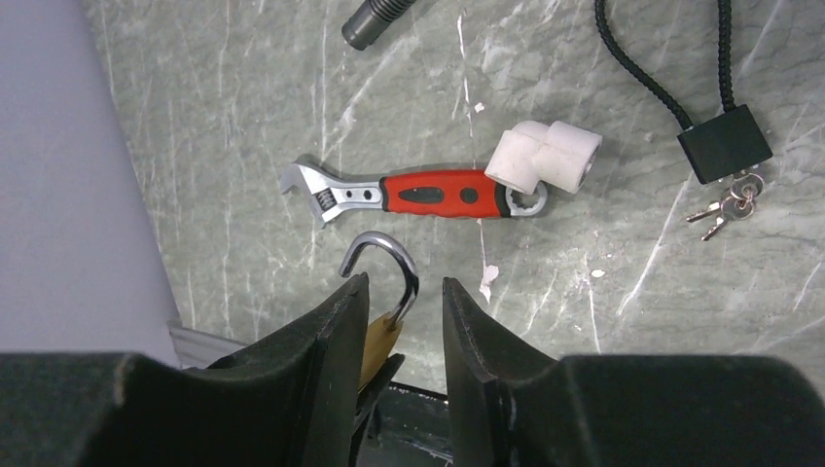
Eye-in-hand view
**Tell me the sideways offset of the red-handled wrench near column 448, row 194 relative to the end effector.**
right by 2.6 cm

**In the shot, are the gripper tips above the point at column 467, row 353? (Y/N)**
Y

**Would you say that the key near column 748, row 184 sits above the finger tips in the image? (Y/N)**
Y

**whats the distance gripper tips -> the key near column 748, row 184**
about 21.1 cm

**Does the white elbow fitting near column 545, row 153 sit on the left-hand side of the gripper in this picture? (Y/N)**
N

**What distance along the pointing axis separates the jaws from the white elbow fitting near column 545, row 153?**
about 11.6 cm

